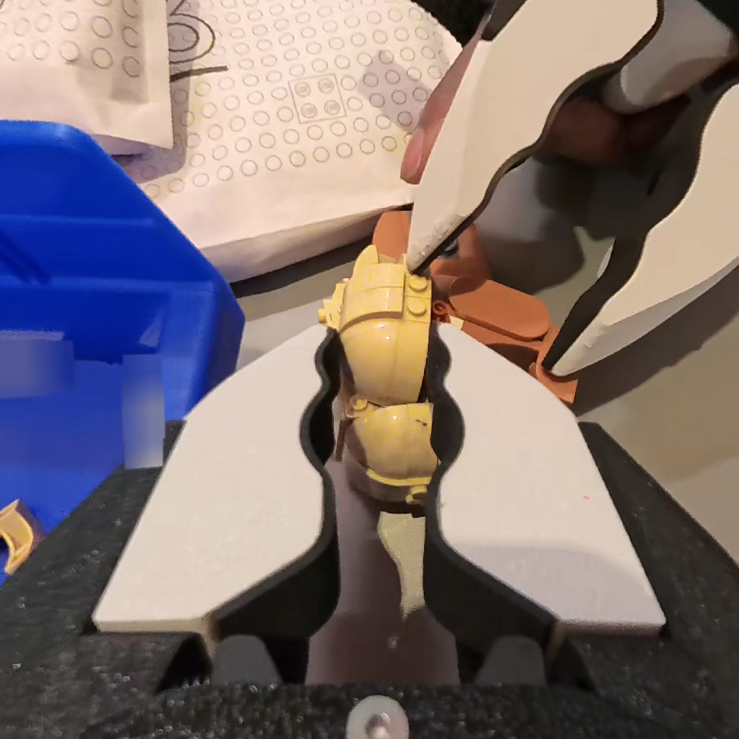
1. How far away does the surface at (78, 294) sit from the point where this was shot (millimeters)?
165 millimeters
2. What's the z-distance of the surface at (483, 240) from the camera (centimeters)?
21.6 centimeters
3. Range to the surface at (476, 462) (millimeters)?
84 millimeters
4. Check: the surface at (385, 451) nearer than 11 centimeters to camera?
no
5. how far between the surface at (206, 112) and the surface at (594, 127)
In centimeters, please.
13.9 centimeters
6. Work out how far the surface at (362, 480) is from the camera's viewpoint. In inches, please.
6.0 inches
